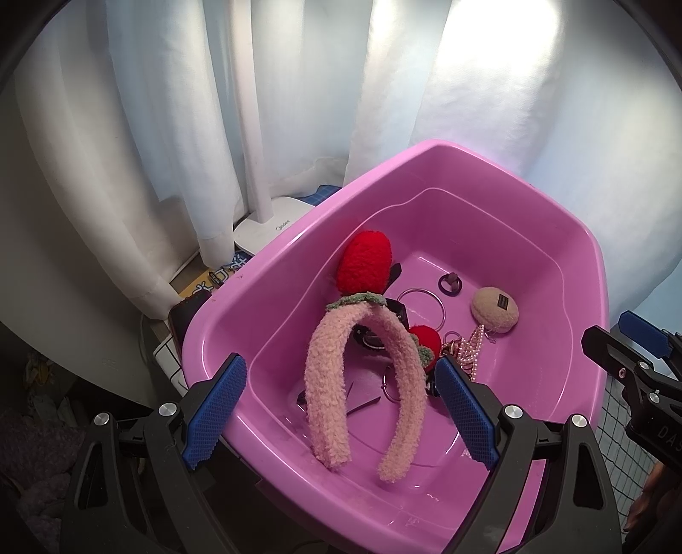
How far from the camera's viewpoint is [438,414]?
0.269 meters

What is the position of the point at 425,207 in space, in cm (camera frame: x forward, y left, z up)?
(32.9, -11.4, 10.5)

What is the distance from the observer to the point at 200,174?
25.3cm

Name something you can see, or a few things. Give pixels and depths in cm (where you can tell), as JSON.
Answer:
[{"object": "pink tub", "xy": [264, 298], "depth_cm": 16.4}, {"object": "metal ring", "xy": [422, 305]}, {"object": "beige puff clip", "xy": [494, 309], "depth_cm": 30.8}, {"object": "fuzzy pink headband", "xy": [362, 375], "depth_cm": 29.7}]

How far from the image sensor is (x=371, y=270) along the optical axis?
21.4cm

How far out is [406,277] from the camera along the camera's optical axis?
0.379 meters

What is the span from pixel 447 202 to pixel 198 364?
13.09 inches

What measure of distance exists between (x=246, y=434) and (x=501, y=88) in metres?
0.354

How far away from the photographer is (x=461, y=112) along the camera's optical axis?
230 mm

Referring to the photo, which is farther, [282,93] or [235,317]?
[282,93]

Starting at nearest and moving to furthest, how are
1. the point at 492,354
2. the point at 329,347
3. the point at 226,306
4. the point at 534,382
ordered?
the point at 226,306 → the point at 329,347 → the point at 534,382 → the point at 492,354

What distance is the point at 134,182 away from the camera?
24.6cm

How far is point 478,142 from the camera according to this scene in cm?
24.8

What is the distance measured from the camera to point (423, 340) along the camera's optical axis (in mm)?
279

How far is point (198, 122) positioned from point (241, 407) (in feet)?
0.888

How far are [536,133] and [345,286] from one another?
0.275m

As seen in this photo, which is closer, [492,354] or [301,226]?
[301,226]

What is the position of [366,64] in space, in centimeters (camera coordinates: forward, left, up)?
(23.9, -3.2, 27.6)
